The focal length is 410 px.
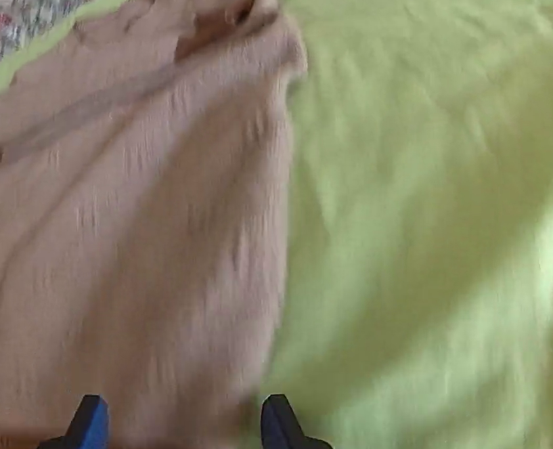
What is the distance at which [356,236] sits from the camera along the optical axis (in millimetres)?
133

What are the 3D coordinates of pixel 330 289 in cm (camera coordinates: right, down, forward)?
(1.7, 1.9, 12.3)

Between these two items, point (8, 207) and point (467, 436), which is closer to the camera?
point (467, 436)

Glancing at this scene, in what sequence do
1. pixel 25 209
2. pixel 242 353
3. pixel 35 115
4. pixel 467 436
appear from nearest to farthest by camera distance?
pixel 467 436, pixel 242 353, pixel 25 209, pixel 35 115

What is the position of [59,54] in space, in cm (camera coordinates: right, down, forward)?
(-30.8, -27.7, 52.0)

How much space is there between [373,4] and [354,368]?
0.969ft

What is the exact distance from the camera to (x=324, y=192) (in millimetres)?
149

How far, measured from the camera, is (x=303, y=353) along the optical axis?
115 mm

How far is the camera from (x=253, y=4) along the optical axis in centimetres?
30.5

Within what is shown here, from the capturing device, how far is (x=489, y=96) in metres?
0.17

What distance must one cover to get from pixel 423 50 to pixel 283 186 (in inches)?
5.76

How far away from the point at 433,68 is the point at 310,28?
0.09 m

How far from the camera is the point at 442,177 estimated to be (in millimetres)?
141

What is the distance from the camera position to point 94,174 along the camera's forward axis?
233 mm

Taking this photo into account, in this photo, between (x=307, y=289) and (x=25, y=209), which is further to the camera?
(x=25, y=209)

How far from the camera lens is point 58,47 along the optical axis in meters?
0.54

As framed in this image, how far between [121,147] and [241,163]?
11.2 cm

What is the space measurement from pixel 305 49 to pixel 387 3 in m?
0.12

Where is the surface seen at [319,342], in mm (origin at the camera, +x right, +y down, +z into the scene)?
(13, 34, 116)

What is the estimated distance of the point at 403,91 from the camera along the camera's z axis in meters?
0.18

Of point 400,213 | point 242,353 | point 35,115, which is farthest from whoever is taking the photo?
point 35,115

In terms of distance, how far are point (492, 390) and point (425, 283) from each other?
3.8cm

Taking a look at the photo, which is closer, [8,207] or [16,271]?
[16,271]
